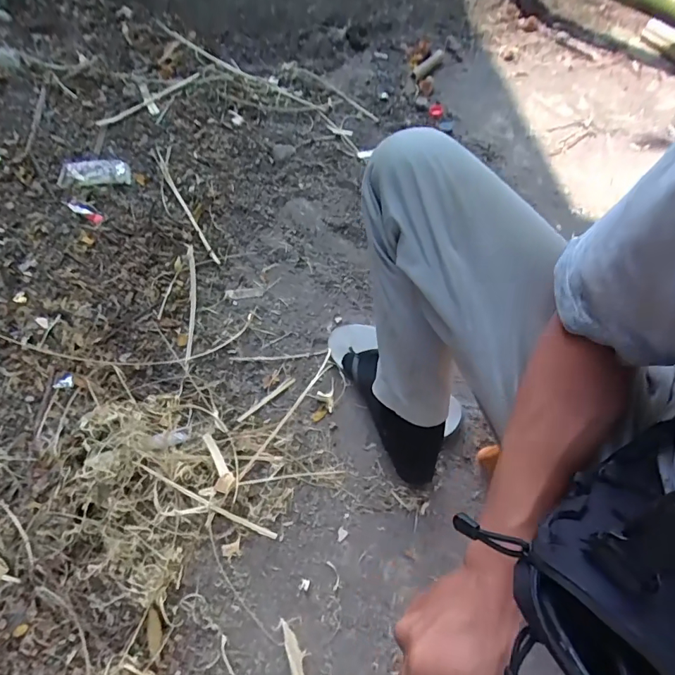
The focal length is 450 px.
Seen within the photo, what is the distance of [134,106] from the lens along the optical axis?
1.012 metres

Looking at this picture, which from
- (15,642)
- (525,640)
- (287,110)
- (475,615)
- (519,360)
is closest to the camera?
(525,640)

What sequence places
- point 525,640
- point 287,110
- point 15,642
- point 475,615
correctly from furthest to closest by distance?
1. point 287,110
2. point 15,642
3. point 475,615
4. point 525,640

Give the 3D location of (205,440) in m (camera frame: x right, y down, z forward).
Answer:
(-0.202, 0.157, 0.690)

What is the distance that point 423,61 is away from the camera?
1.190 metres

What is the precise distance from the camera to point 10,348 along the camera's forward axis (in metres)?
0.714

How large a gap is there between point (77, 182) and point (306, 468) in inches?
28.17

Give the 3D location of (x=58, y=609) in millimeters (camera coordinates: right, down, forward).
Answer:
(-356, 347, 576)

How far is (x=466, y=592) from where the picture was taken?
1.157 feet

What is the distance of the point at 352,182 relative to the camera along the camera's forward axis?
3.160 feet

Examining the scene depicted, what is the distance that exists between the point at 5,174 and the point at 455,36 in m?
1.163

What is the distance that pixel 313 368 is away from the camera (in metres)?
0.781

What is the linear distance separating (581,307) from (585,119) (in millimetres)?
961

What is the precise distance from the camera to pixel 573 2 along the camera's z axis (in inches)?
56.25

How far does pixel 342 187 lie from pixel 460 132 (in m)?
0.322

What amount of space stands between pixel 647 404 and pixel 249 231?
742 millimetres

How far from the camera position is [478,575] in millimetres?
358

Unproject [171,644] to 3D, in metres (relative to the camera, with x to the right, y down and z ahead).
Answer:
(-0.218, 0.403, 0.593)

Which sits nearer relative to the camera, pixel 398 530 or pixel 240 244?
pixel 398 530

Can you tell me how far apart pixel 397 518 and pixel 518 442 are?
1.179 ft

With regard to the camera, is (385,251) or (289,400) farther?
(289,400)

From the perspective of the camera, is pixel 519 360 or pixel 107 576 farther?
pixel 107 576

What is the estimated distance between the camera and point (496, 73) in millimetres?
1162
